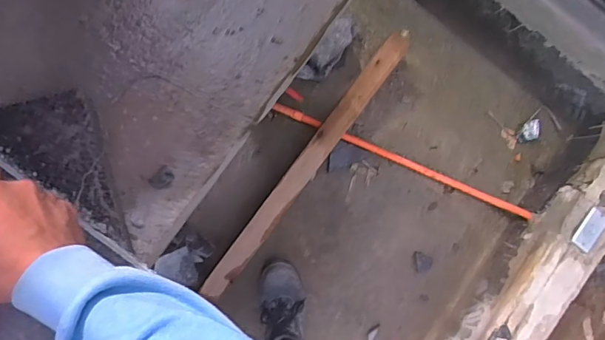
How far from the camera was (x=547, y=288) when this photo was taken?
3.545 feet

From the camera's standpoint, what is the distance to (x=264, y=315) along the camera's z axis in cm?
115.0

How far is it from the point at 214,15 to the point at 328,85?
797 millimetres

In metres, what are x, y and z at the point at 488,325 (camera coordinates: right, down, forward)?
(0.451, 0.378, 1.077)

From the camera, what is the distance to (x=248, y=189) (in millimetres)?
1211

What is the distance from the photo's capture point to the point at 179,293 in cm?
33.0

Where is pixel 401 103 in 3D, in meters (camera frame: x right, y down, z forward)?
(0.291, -0.193, 1.298)

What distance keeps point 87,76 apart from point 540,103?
51.12 inches

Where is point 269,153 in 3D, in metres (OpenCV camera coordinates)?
(-0.090, -0.046, 1.221)

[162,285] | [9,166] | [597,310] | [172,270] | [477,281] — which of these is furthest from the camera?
[597,310]

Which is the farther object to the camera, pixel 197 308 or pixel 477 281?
pixel 477 281

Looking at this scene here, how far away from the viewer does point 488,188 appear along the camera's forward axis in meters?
1.30

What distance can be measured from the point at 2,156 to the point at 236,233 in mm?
777

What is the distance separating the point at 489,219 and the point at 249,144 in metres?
0.73

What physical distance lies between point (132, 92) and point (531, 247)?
1.06m

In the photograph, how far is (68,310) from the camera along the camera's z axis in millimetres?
285

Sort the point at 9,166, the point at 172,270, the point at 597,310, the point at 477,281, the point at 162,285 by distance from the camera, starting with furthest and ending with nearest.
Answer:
the point at 597,310, the point at 477,281, the point at 172,270, the point at 9,166, the point at 162,285

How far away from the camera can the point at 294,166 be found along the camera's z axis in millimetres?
1161

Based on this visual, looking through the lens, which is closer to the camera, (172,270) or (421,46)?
(172,270)

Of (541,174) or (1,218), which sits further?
(541,174)

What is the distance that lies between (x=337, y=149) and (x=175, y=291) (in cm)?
94.6

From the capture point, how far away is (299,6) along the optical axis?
1.695 ft

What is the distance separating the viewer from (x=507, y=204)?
1.29 m
